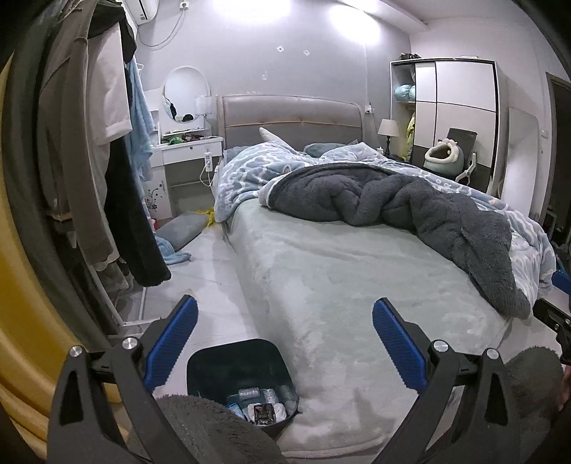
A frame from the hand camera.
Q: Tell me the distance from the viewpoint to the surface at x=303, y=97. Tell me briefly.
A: Depth: 1823 mm.
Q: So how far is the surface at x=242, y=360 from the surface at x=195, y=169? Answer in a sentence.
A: My estimate is 1687 mm.
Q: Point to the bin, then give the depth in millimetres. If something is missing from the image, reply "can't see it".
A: x=236, y=361, 492 mm
